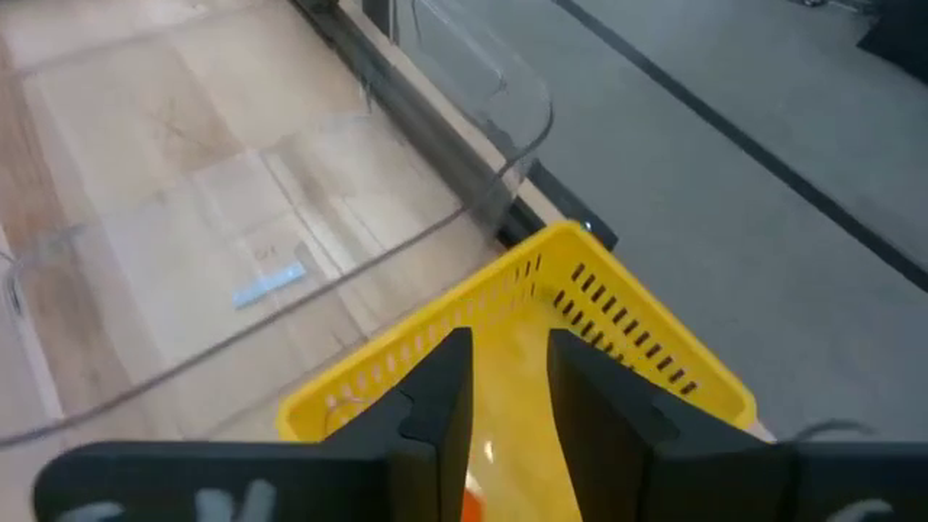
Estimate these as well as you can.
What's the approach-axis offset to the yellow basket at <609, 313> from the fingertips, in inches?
4.1 inches
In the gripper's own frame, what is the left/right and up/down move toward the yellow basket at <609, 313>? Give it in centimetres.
5.5 centimetres right and 4.3 centimetres down
